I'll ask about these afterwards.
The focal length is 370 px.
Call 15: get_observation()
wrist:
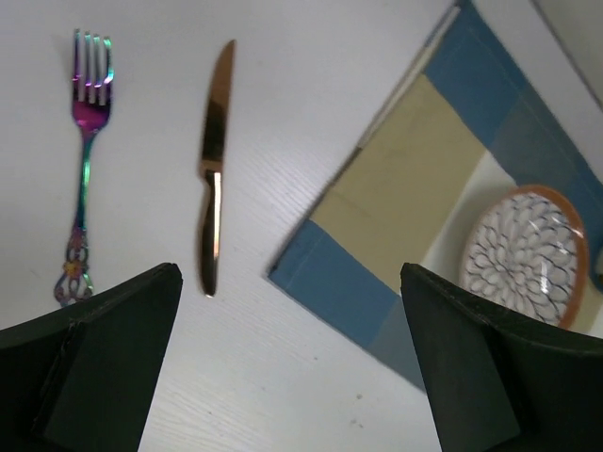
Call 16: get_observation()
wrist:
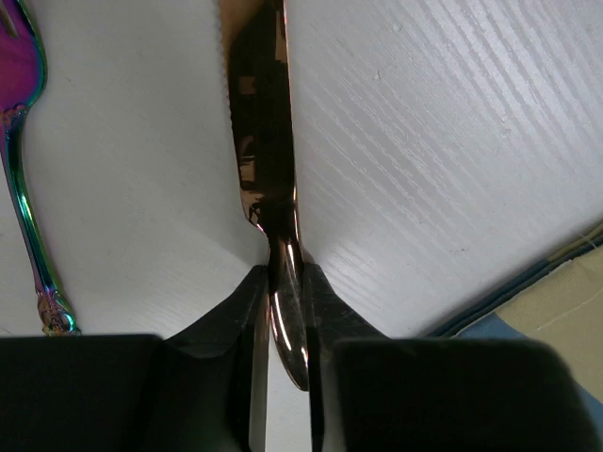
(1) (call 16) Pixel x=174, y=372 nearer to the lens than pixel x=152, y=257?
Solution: Yes.
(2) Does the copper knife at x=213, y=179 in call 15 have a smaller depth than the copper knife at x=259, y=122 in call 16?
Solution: No.
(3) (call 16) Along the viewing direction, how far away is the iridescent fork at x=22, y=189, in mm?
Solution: Approximately 128mm.
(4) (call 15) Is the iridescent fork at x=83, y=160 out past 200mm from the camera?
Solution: Yes.
